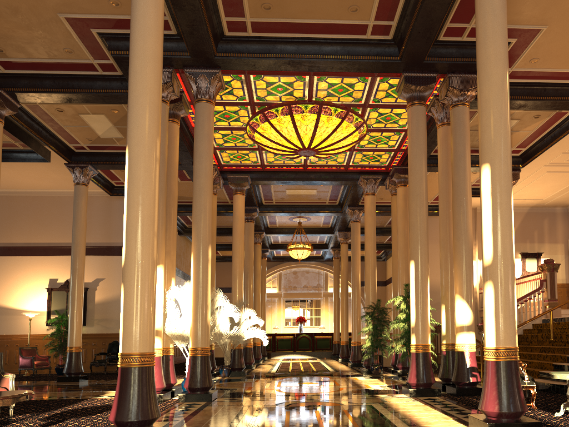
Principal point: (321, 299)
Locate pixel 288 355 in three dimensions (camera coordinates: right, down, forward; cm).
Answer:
(-183, 304, 2631)

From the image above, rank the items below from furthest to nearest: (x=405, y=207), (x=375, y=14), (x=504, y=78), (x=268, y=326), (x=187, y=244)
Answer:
(x=268, y=326), (x=187, y=244), (x=405, y=207), (x=375, y=14), (x=504, y=78)

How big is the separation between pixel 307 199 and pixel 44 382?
10288mm

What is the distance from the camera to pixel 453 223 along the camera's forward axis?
8.99 meters

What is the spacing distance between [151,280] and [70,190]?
14033 millimetres

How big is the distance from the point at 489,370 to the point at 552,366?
534cm

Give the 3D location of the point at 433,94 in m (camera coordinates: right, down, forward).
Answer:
(2.29, -4.36, 10.26)

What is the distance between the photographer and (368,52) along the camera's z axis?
847 centimetres

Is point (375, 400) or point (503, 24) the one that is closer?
point (503, 24)

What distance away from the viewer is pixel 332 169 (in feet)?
48.2

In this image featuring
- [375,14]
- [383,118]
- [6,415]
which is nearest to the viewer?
[6,415]

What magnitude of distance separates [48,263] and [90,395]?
9.09 metres

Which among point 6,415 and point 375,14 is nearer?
point 6,415

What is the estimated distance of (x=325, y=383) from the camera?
37.1ft

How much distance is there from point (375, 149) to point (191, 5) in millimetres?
7012

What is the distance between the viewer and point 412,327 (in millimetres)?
8727

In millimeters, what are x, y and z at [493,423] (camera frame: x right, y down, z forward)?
(1790, 1286, 5001)

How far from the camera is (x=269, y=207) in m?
18.6

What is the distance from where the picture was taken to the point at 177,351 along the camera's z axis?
22162 millimetres

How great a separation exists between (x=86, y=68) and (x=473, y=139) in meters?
9.16

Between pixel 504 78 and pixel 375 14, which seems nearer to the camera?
pixel 504 78

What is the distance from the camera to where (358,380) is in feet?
39.7

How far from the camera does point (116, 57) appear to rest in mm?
8288
